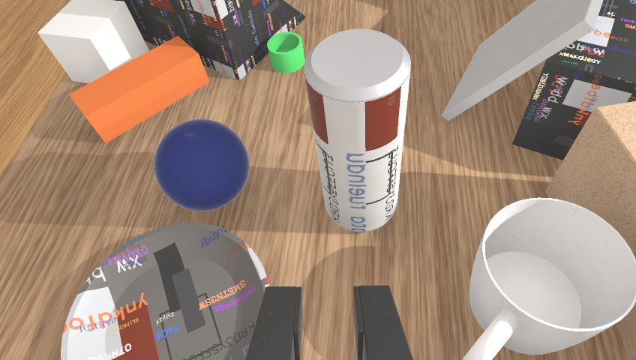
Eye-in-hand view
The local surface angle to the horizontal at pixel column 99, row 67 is 90°.
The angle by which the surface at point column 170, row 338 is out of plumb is 90°.
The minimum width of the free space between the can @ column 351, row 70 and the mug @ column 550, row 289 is 0.061 m.
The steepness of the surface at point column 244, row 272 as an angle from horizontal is 34°.
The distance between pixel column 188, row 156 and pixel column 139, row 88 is 0.132 m.
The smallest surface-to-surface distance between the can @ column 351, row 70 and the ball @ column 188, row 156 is 0.055 m.
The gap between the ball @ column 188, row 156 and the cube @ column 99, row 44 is 0.141 m.
